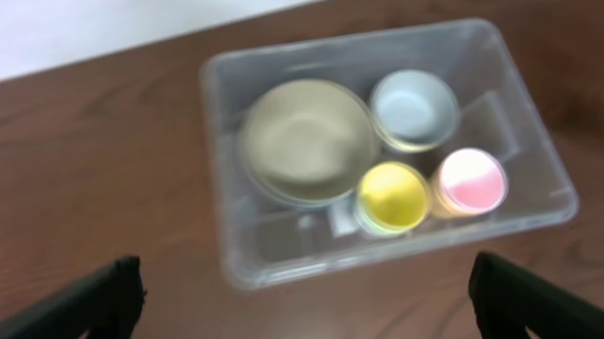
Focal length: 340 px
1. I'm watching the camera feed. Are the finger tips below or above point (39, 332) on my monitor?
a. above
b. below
a
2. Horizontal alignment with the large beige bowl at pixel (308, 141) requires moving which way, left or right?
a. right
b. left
a
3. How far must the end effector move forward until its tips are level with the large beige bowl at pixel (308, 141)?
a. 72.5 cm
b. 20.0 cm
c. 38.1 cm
c
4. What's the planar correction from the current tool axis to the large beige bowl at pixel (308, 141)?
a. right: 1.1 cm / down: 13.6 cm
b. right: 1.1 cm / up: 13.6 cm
a
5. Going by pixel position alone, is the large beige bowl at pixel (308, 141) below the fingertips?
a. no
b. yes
a
